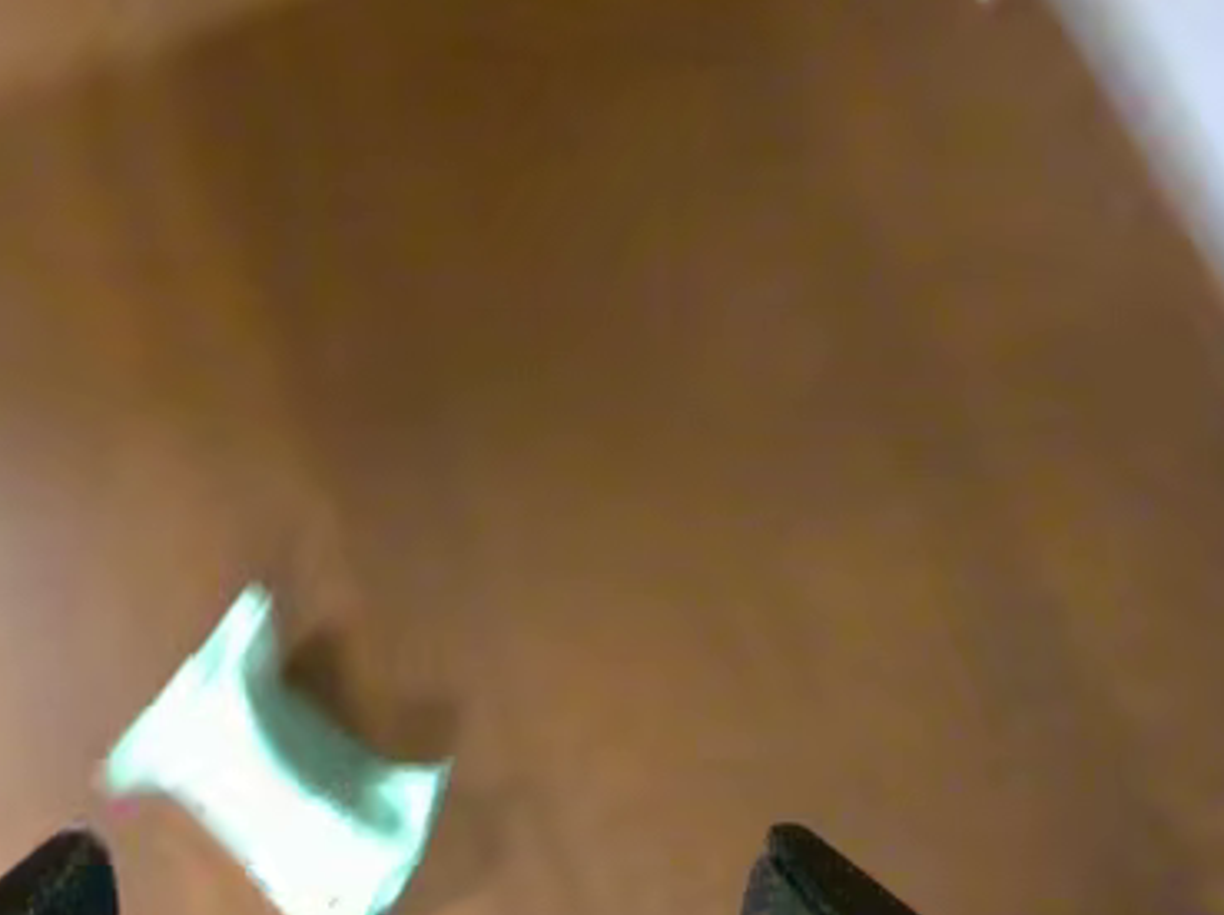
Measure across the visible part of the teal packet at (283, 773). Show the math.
Physical size ≈ 11.9 cm
Edges: (172, 678), (408, 881)
Size in the image = √((408 - 172)² + (881 - 678)²) = 311 px
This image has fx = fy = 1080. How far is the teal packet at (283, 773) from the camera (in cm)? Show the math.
Distance from the camera = focal length × physical size / size in the image = 1080 × 11.9 / 311 = 41.3 cm
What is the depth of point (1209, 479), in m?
0.458
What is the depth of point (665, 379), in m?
0.462
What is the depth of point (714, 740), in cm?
43.2
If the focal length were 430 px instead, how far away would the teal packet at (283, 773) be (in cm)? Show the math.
Distance from the camera = focal length × physical size / size in the image = 430 × 11.9 / 311 = 16.5 cm
